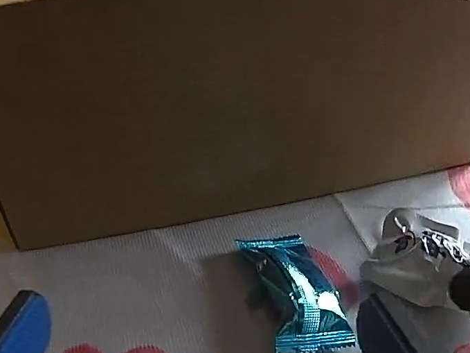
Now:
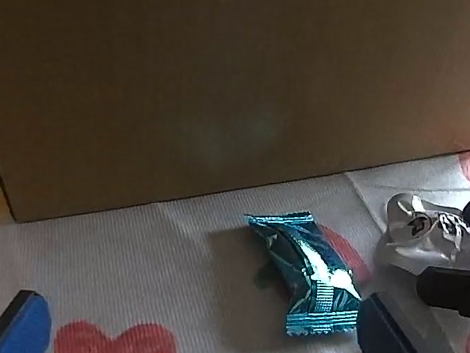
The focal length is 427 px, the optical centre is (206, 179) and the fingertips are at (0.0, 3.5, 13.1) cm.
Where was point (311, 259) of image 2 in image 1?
[298, 283]
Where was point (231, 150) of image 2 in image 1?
[223, 177]
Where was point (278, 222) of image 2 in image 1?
[268, 247]
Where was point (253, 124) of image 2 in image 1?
[244, 152]
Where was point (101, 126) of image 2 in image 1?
[96, 160]
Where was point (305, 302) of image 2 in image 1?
[293, 324]
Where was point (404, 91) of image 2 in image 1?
[389, 114]
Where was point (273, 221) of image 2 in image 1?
[263, 246]
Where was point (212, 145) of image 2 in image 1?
[204, 174]
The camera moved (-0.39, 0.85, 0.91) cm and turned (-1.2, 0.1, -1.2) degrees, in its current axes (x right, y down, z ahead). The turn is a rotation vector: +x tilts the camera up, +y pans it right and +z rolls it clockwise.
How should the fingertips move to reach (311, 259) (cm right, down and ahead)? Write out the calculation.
Match in image 1: (298, 283)
Lens distortion: small
Corrected for the turn = (298, 283) rotated by (1.2, -0.1, 1.2) degrees = (295, 275)
Disparity in x = 295 − 311 = -16 px
Pixels from centre = 295 − 206 = 89 px
Depth = (focal length × move right − pixels from centre × move ahead) / disparity = (427 × (-0.39) − 89 × 0.91) / (-16) = (-166.53 − 80.99) / (-16) = -247.52 / (-16) = 15.5 cm
Right of the camera ≈ 4.0 cm
Down from the camera ≈ 3.0 cm
From the fingertips = (right, down, depth) − fingertips = (4.0, 3.0, 15.5) − (0.0, 3.5, 13.1) = (4.0, -0.5, 2.4) cm
Is that point where the fingertips would close? no
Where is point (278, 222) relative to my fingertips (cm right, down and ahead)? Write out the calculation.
Match in image 1: (268, 247)
Lens distortion: small
Corrected for the turn = (268, 247) rotated by (1.2, -0.1, 1.2) degrees = (266, 239)
Disparity in y = 239 − 222 = 17 px
Pixels from centre = 239 − 179 = 60 px
Depth = (focal length × move down − pixels from centre × move ahead) / disparity = (427 × 0.85 − 60 × 0.91) / 17 = (362.95 − 54.6) / 17 = 308.35 / 17 = 18.1 cm
Right of the camera = (x − centre x) × depth / focal length = (278 − 206) × 18.1 / 427 = 3.1 cm
Down from the camera = (y − centre y) × depth / focal length = (222 − 179) × 18.1 / 427 = 1.8 cm
From the fingertips = (right, down, depth) − fingertips = (3.1, 1.8, 18.1) − (0.0, 3.5, 13.1) = (3.1, -1.7, 5.0) cm
Is that point where the fingertips would close? no
